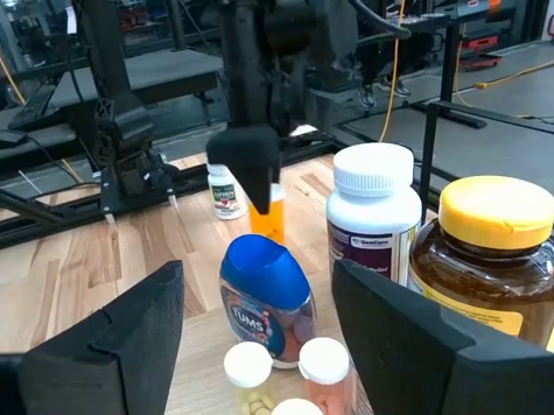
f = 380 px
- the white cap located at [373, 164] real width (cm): 4.8
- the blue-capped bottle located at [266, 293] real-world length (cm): 9.6
